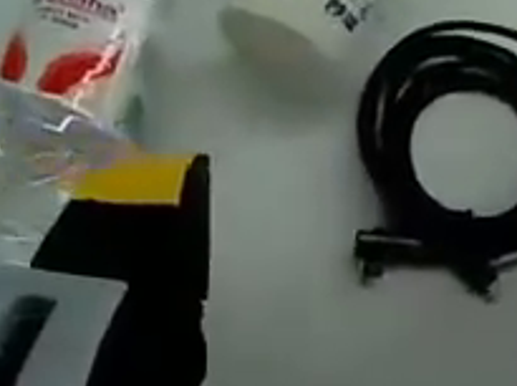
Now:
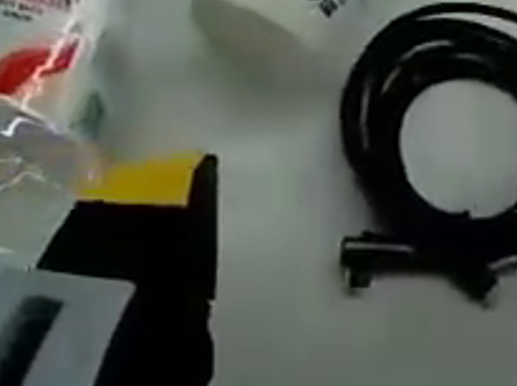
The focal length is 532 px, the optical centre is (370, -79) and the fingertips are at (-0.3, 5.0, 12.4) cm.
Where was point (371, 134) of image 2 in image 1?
[385, 137]
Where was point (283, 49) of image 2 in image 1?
[306, 59]
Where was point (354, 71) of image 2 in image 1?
[370, 81]
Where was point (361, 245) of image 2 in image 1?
[374, 238]
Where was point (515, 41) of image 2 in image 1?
out of view
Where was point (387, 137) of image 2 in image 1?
[399, 141]
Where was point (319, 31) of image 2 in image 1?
[340, 44]
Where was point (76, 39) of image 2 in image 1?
[122, 45]
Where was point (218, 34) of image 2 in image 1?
[246, 44]
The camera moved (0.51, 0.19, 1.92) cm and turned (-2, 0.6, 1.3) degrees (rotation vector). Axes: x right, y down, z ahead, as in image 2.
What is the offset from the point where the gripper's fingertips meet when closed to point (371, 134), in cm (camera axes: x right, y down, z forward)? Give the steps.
In image 1: (385, 137)
Lens distortion: too large to triangulate
Depth ≈ 17.7 cm
Right of the camera ≈ 0.1 cm
Down from the camera ≈ 7.5 cm
From the fingertips = (right, down, depth) - fingertips = (0.1, 7.5, 17.7) - (-0.3, 5.0, 12.4) = (0.4, 2.5, 5.3) cm
Would closing now pinch that exact spot? no
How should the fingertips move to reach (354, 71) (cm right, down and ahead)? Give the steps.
In image 1: (370, 81)
Lens distortion: small
Without the rotation = (370, 81) rotated by (2, -0.6, -1.3) degrees = (368, 61)
Disparity in x = 368 - 354 = 14 px
Pixels from centre = 368 - 370 = -2 px
Depth = (focal length · move right - pixels from centre · move ahead) / disparity = (532 · 0.51 - (-2) · 1.92) / 14 = (271.32 - (-3.84)) / 14 = 275.16 / 14 = 19.7 cm
Right of the camera ≈ -0.6 cm
Down from the camera ≈ 5.7 cm
From the fingertips = (right, down, depth) - fingertips = (-0.6, 5.7, 19.7) - (-0.3, 5.0, 12.4) = (-0.3, 0.7, 7.3) cm
Would closing now pinch that exact spot? no
